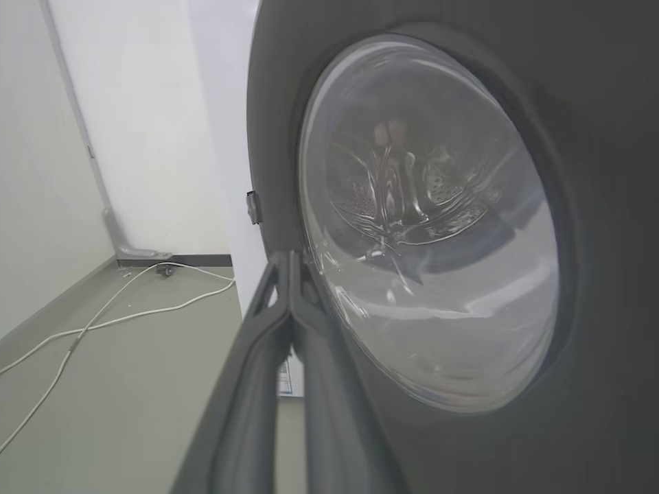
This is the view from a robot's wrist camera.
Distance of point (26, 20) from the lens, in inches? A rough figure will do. 32 inches.
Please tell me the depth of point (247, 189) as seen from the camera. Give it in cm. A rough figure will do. Around 48 centimetres.
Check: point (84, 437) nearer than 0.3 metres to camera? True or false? false
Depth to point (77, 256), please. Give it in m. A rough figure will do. The camera is 1.03 metres from point (77, 256).
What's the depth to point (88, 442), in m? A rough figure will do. Somewhere near 0.64 metres.
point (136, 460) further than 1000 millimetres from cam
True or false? false
